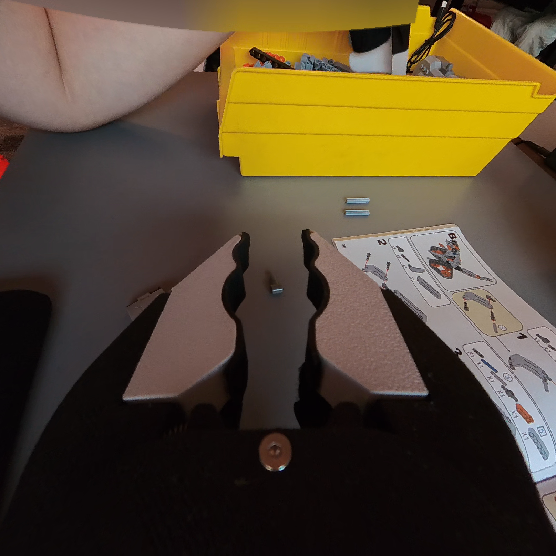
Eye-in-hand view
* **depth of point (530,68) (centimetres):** 24
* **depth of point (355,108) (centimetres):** 22
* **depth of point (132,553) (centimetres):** 4
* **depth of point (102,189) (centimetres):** 25
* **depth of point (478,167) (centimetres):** 29
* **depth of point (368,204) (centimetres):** 27
